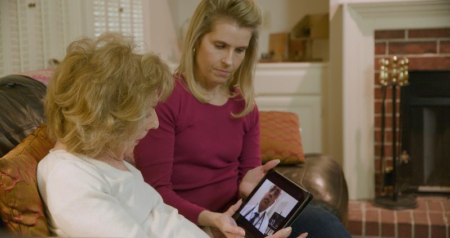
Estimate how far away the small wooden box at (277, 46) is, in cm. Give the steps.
Edge pixels: (279, 32), (279, 61)
Physical size ≈ 20.8 cm
Size in the image = 61 - 32 = 29 px
Focal length ≈ 550 px
Distance from the camera = focal length * physical size / size in the image = 550 * 20.8 / 29 = 394.5 cm
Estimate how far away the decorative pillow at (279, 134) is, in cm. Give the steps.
Edge pixels: (282, 111), (282, 165)
Physical size ≈ 24.7 cm
Size in the image = 165 - 111 = 54 px
Distance from the camera = focal length * physical size / size in the image = 550 * 24.7 / 54 = 251.6 cm
